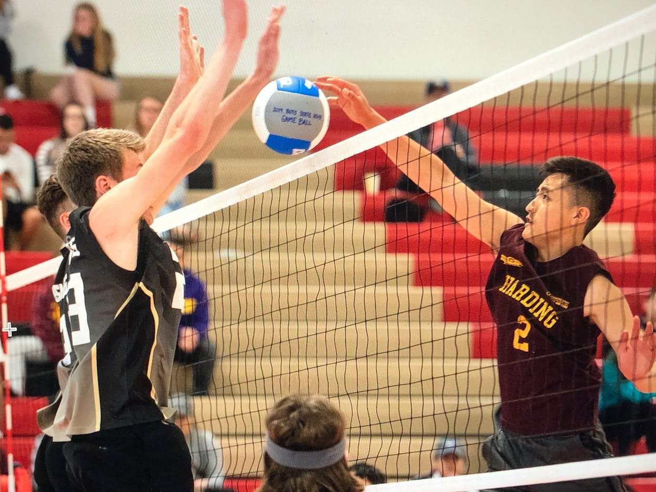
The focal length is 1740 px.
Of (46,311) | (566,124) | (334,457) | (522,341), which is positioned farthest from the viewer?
(566,124)

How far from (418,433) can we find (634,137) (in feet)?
20.3

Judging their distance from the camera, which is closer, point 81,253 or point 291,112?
point 81,253

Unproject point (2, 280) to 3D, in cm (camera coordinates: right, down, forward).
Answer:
(-162, 17, 870)

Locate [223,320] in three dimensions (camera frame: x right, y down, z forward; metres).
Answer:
(-0.82, 0.58, 13.62)

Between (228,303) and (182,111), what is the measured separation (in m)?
8.04

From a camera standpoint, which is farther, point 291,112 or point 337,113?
point 337,113

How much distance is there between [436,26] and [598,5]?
5.24 feet

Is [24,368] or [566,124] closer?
[24,368]

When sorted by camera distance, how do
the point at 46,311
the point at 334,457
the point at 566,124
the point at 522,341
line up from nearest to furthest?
1. the point at 334,457
2. the point at 522,341
3. the point at 46,311
4. the point at 566,124

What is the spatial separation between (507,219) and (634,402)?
13.6 feet

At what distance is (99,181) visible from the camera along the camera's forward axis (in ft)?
20.1

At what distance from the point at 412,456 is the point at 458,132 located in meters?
4.28

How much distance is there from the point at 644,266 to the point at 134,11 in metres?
6.16

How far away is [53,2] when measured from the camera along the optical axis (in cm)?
1926

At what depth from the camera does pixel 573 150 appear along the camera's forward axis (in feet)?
52.2

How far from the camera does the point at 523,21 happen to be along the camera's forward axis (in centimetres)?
1719

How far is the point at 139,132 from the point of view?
16.0 m

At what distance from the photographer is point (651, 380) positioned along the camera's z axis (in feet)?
20.8

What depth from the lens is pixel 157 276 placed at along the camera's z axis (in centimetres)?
601

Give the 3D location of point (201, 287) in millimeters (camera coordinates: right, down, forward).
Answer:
(-941, 309, 13029)

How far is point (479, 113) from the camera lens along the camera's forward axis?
1625cm

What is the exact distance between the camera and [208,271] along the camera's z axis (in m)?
14.7
